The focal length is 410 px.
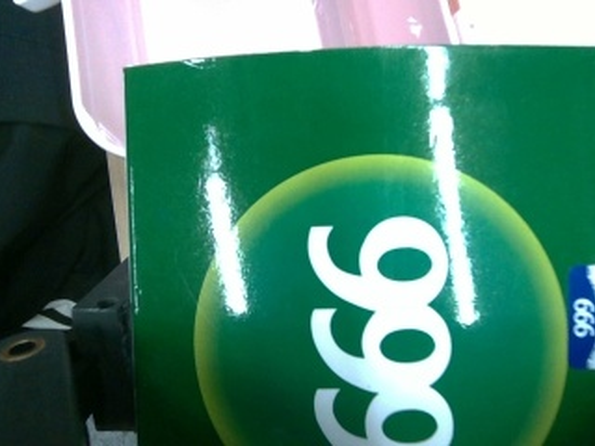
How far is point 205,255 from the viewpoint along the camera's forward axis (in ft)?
0.22

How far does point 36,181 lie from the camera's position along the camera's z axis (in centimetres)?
28.6

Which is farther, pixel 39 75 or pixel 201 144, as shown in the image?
pixel 39 75

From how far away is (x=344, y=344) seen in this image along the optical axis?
0.06 m

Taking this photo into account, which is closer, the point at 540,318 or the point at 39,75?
the point at 540,318

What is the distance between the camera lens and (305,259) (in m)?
0.06

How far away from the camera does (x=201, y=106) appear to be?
6.6cm

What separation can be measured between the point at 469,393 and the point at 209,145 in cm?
5.8

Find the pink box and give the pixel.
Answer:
(112,56)

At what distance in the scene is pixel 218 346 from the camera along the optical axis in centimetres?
6.6

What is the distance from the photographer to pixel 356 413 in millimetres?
65

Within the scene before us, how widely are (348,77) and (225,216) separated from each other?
2.9cm

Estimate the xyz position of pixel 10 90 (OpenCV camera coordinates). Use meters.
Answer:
(-0.188, -0.087, 0.273)

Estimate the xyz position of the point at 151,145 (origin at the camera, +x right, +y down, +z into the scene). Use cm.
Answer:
(-2.4, -1.3, 6.7)

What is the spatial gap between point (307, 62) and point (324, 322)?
4.1cm

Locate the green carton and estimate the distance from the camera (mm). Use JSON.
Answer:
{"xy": [372, 251], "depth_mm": 63}

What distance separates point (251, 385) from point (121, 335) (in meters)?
0.02

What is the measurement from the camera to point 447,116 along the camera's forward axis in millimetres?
61

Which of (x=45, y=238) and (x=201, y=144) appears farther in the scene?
(x=45, y=238)
